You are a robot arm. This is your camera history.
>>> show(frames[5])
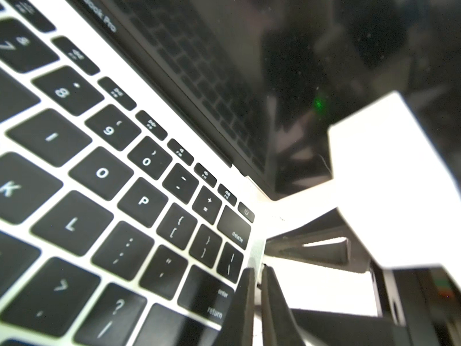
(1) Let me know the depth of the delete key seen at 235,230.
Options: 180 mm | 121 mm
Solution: 121 mm
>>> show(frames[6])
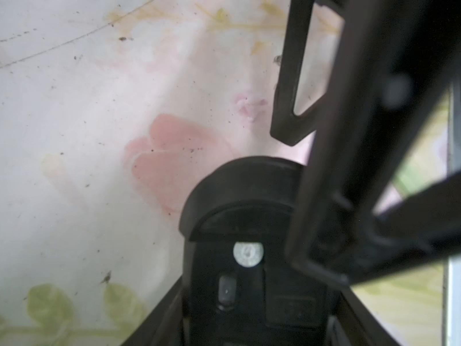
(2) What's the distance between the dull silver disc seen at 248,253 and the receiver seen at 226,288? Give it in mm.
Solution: 14 mm
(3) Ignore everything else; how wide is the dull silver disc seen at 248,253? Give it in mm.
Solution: 10 mm
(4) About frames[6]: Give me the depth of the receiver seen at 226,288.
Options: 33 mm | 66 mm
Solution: 66 mm
